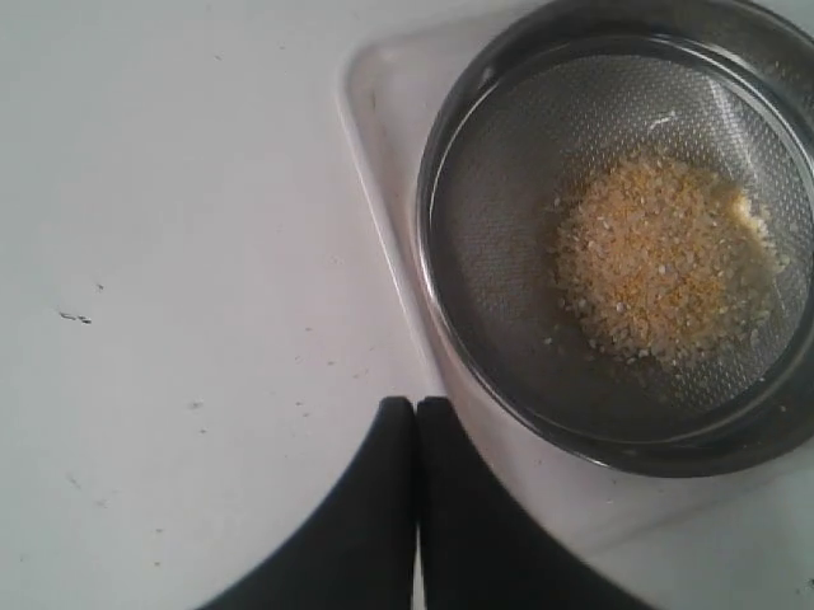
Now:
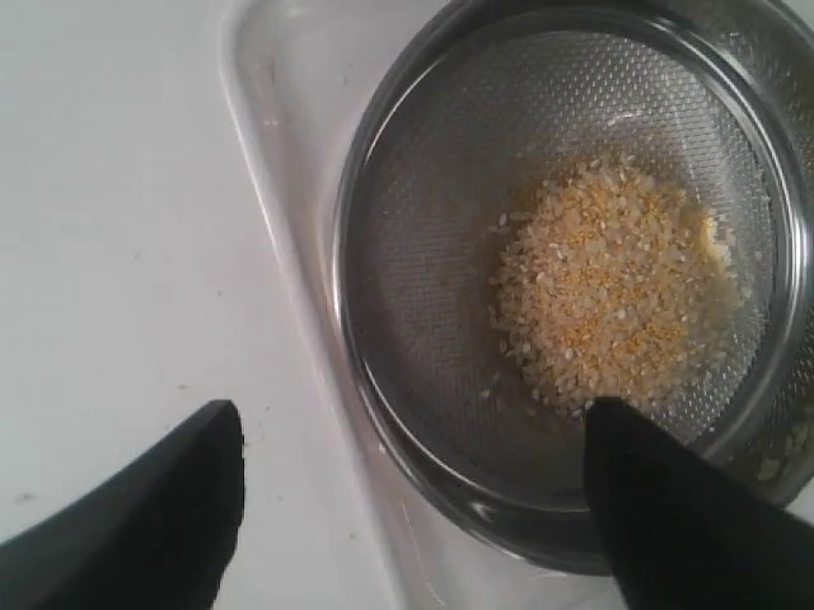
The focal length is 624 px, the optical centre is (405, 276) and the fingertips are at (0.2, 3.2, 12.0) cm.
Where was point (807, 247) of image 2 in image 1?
out of view
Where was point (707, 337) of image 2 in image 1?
[747, 294]
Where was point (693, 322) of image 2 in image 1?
[729, 277]
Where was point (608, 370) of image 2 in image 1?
[656, 321]
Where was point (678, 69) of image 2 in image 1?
[703, 78]
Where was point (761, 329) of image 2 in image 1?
[803, 295]
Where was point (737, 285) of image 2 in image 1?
[775, 253]
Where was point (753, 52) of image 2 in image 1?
[763, 57]
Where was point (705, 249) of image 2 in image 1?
[737, 218]
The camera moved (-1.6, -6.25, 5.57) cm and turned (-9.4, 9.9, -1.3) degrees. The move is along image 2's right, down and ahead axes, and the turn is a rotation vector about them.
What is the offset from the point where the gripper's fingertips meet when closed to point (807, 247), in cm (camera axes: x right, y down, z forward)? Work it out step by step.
Match in image 1: out of view, so can't triangulate
Depth ~ 26.1 cm
Right of the camera ~ 16.6 cm
Down from the camera ~ -1.2 cm
Offset = (right, down, depth) - fingertips = (16.6, -1.2, 26.1) - (0.2, 3.2, 12.0) = (16.4, -4.4, 14.1) cm
Between the fingers? no
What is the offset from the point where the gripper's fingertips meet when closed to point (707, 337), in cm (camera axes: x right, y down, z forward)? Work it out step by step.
Match in image 1: (747, 294)
Lens distortion: small
Without the rotation = (747, 294) rotated by (9.4, -9.9, 1.3) degrees = (620, 199)
Disparity in y = 199 - 337 = -138 px
Pixels from centre = 199 - 276 = -77 px
Depth = (focal length * move down - pixels from centre * move ahead) / disparity = (624 * (-6.25) - (-77) * 5.57) / (-138) = (-3900 - (-428.89)) / (-138) = -3471.11 / (-138) = 25.2 cm
Right of the camera ~ 12.0 cm
Down from the camera ~ 2.4 cm
Offset = (right, down, depth) - fingertips = (12.0, 2.4, 25.2) - (0.2, 3.2, 12.0) = (11.8, -0.8, 13.2) cm
Between the fingers? no
